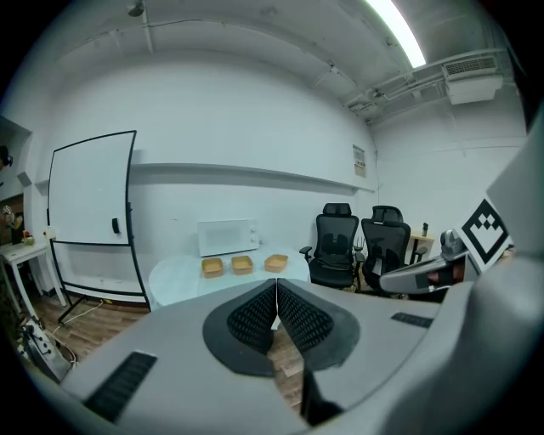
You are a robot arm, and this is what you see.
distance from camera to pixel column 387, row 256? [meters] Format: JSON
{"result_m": 0.948}

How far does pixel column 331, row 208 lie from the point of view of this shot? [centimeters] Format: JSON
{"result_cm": 153.7}

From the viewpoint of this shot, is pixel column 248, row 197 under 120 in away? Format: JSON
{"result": true}

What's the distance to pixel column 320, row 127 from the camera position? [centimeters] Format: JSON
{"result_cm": 153.0}

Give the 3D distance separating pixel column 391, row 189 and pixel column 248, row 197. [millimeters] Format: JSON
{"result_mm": 2702}

